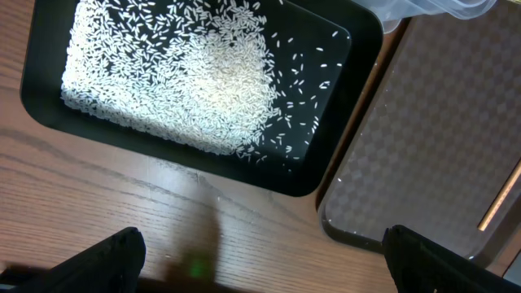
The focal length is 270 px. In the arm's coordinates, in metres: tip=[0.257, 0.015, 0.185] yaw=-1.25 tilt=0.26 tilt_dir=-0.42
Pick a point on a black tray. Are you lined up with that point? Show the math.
Black tray: at (352, 49)
Where the gripper would land: (229, 131)
Error right in the picture ~ 0.127 m
Error up in the picture ~ 0.085 m
Picture right, in the arm's axes = (cos(yaw), sin(yaw)) = (cos(-1.25), sin(-1.25)) = (0.315, -0.949)
Picture up, in the arm's axes = (-sin(yaw), cos(yaw)) = (0.949, 0.315)
Move = error right * picture right + error up * picture up = 0.127 * (0.315, -0.949) + 0.085 * (0.949, 0.315) = (0.121, -0.094) m
Target = tip + move = (0.257, 0.015) + (0.121, -0.094) = (0.378, -0.079) m
Distance to move = sqrt(0.121**2 + (-0.094)**2) = 0.153 m
Lined up (within 0.02 m)? 0.153 >= 0.02, so no
